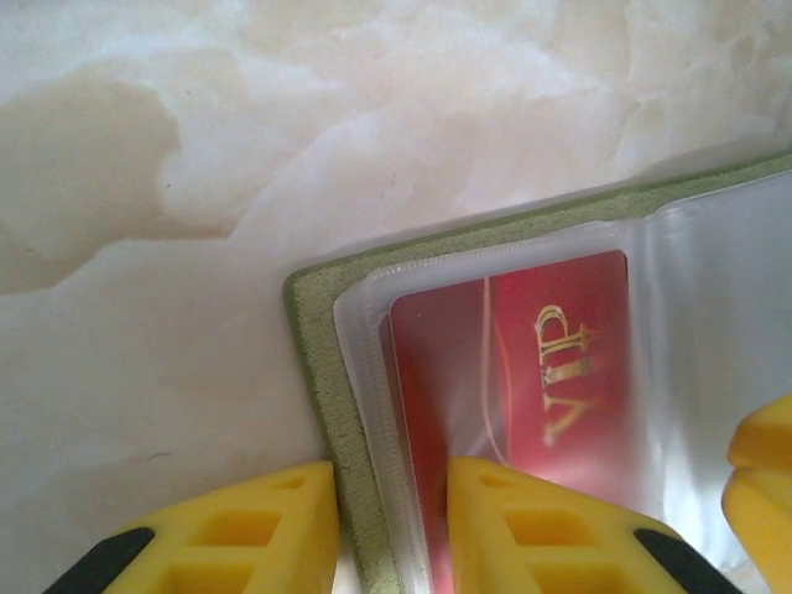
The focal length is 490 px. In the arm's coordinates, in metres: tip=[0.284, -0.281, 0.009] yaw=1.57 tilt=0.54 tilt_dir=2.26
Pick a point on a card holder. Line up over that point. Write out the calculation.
Card holder: pixel (705, 272)
Going straight down, the gripper lands at: (391, 478)
Error right in the image ≈ 0.081 m
Error up in the image ≈ 0.039 m
Image right, in the arm's axes = (cos(yaw), sin(yaw)) = (cos(1.57), sin(1.57)) = (0.001, 1.000)
Image up, in the arm's axes = (-sin(yaw), cos(yaw)) = (-1.000, 0.001)
Move = error right × image right + error up × image up = 0.081 × (0.001, 1.000) + 0.039 × (-1.000, 0.001) = (-0.039, 0.081) m
New position = tip + move = (0.284, -0.281) + (-0.039, 0.081) = (0.245, -0.200) m
Distance to move = √((-0.039)² + 0.081²) = 0.090 m
Lined up before the move (within 0.02 m)? 0.090 ≥ 0.02, so no
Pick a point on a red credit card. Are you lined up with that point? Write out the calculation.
Red credit card: pixel (512, 361)
Going straight down, the gripper lands at: (391, 478)
Error right in the image ≈ 0.026 m
Error up in the image ≈ 0.021 m
Image right, in the arm's axes = (cos(yaw), sin(yaw)) = (cos(1.57), sin(1.57)) = (0.001, 1.000)
Image up, in the arm's axes = (-sin(yaw), cos(yaw)) = (-1.000, 0.001)
Move = error right × image right + error up × image up = 0.026 × (0.001, 1.000) + 0.021 × (-1.000, 0.001) = (-0.021, 0.026) m
New position = tip + move = (0.284, -0.281) + (-0.021, 0.026) = (0.263, -0.255) m
Distance to move = √((-0.021)² + 0.026²) = 0.033 m
Lined up (within 0.02 m)? 0.033 ≥ 0.02, so no
